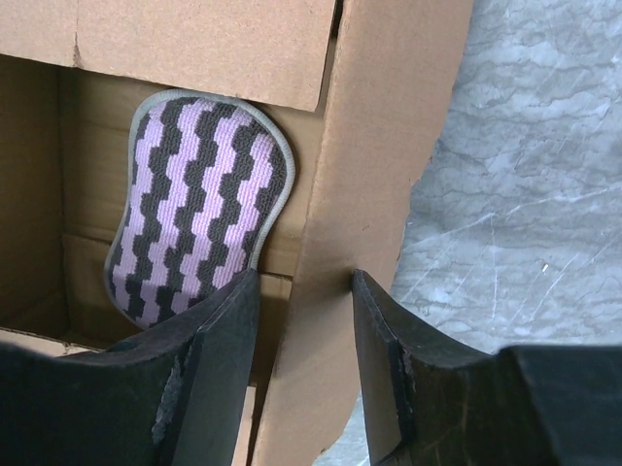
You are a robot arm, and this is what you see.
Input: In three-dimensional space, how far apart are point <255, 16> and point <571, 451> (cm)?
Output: About 11.8 cm.
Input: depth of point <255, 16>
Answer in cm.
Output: About 10.9 cm.
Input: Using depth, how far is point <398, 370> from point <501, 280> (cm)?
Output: About 19.0 cm.
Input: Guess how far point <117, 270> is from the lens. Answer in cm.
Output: About 21.7 cm.
